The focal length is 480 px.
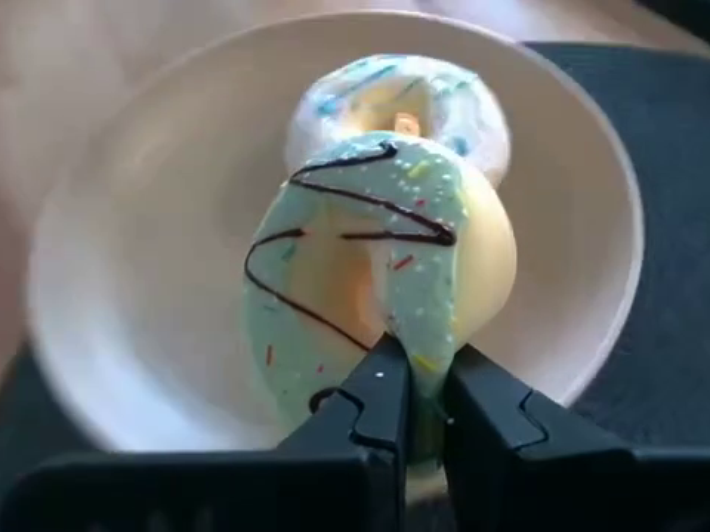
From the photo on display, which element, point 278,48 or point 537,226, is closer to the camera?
point 537,226

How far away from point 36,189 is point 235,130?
10.3 centimetres

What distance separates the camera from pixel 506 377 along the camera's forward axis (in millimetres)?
78

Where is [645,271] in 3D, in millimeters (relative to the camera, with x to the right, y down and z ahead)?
(105, 2, 167)

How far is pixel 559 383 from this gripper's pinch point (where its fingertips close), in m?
0.044

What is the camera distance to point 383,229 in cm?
10.1

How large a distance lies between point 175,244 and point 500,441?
162mm

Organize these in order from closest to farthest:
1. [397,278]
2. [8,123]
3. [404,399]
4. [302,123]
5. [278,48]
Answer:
[404,399], [397,278], [302,123], [278,48], [8,123]

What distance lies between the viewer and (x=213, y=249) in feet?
0.633

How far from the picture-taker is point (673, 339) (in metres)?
0.153

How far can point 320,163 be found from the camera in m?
0.113

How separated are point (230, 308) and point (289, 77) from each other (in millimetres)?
107

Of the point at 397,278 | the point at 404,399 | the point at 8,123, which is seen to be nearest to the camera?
the point at 404,399

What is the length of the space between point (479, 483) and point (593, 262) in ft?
0.320

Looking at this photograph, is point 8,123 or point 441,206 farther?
point 8,123

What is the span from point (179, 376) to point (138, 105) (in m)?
0.113

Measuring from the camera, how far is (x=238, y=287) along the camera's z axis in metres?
0.183

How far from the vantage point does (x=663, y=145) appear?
19.5 centimetres

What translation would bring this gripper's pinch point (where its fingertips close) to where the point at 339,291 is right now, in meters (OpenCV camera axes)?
(-0.020, -0.013, 0.000)

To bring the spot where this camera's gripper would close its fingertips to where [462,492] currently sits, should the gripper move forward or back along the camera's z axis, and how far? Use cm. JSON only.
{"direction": "back", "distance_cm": 2.9}

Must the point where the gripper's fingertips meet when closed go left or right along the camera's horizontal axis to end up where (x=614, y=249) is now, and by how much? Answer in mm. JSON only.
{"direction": "right", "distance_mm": 62}

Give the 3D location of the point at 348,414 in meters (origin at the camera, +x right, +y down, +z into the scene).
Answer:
(-0.001, 0.021, 0.067)

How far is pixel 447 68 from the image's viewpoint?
182mm

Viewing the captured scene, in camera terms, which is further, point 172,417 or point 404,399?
point 172,417

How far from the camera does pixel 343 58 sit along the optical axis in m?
0.213

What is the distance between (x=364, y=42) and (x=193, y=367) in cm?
15.2

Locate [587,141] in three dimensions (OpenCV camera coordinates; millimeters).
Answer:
(82, -44, 163)
